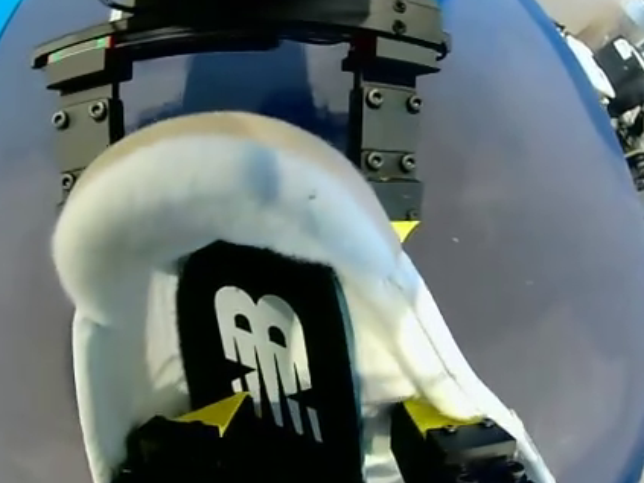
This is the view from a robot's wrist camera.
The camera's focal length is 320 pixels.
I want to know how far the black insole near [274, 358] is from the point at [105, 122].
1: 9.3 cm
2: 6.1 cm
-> 1: 9.3 cm
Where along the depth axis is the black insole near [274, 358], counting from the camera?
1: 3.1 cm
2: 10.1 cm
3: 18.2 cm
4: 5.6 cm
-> 2: 10.1 cm
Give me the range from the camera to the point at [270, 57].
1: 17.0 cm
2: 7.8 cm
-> 1: 17.0 cm
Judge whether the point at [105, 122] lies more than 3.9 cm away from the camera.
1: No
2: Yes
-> 2: Yes
